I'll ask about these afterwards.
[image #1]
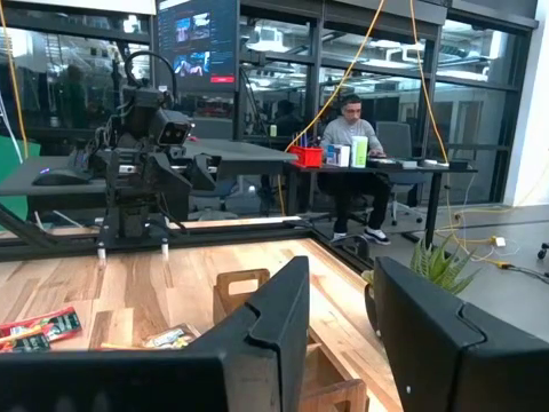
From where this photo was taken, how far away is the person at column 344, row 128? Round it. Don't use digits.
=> two hundred eighty-six centimetres
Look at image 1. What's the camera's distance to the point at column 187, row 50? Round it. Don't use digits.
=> one hundred twenty-eight centimetres
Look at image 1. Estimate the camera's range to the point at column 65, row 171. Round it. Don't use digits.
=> one hundred one centimetres
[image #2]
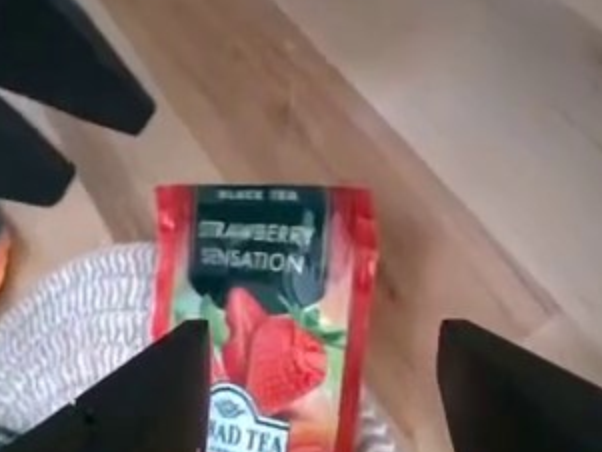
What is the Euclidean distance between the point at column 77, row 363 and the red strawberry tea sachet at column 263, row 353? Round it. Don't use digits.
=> eight centimetres
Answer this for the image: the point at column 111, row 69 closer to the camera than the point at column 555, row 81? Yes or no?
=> no
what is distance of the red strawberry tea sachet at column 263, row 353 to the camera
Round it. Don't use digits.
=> fifteen centimetres
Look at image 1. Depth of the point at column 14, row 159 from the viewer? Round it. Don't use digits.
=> three hundred four centimetres
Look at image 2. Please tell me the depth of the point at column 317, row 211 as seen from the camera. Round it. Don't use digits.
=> fourteen centimetres
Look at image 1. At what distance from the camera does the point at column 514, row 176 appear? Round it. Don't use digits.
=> four hundred sixty-seven centimetres
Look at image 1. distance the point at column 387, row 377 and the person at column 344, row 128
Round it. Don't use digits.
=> two hundred sixty-four centimetres
